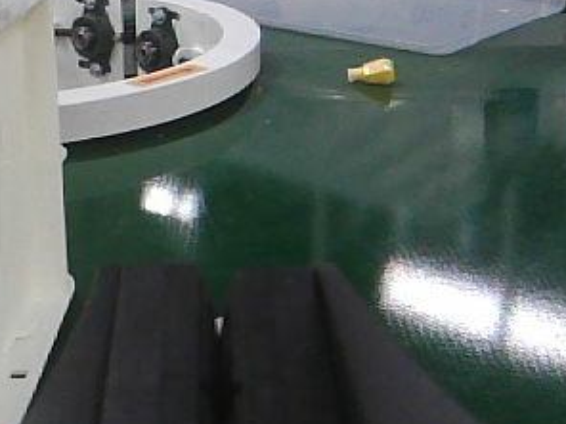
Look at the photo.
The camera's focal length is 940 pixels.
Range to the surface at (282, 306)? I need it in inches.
approximately 4.4 in

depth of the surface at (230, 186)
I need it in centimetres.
approximately 67.1 cm

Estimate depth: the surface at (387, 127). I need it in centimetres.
approximately 79.4 cm

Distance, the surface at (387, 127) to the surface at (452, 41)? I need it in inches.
approximately 11.4 in

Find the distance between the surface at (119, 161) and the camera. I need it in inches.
approximately 27.5 in

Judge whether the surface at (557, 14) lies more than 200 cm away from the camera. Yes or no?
no

